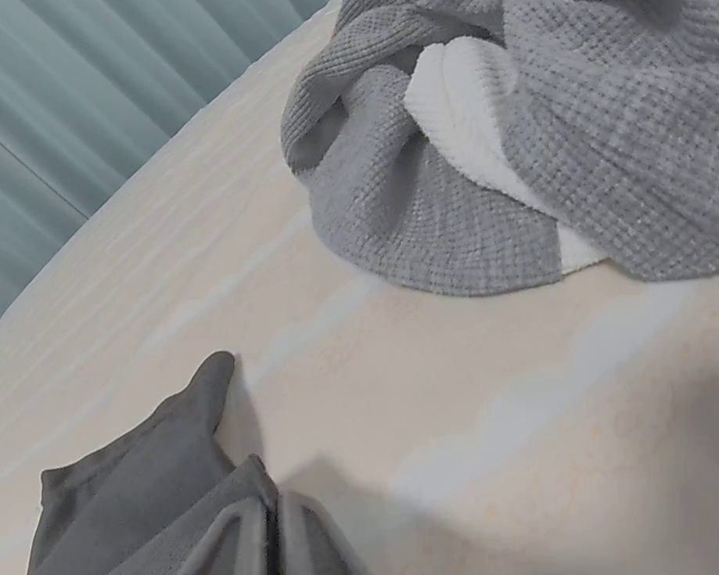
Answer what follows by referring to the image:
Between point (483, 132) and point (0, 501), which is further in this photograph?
point (0, 501)

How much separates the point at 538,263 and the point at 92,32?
1359 millimetres

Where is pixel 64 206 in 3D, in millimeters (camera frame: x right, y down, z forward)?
(-1017, -296, 1155)

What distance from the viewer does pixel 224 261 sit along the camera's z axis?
247 millimetres

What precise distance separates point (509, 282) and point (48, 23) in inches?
55.85

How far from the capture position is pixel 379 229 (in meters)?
0.15

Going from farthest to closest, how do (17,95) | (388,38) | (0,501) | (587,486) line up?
(17,95), (0,501), (388,38), (587,486)

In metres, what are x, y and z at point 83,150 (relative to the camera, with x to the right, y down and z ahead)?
(-0.882, -0.462, 1.080)

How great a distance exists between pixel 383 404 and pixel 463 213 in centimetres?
6.7

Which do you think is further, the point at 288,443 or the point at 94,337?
the point at 94,337

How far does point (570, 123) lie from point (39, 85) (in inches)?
56.98

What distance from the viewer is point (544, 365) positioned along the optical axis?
0.10 metres

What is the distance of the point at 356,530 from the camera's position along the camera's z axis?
0.10 m

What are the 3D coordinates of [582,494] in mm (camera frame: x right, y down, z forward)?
(50, 44, 80)

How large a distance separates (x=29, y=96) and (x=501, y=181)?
4.774 feet

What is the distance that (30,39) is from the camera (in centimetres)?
83.8

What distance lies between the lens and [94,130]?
1059 mm

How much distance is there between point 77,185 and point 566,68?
1.47m

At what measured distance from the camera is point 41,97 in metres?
0.94

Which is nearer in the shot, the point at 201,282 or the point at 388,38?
the point at 388,38

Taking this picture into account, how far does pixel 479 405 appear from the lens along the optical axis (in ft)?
0.35

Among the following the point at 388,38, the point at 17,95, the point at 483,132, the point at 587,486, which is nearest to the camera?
the point at 587,486

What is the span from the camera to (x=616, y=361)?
0.311ft
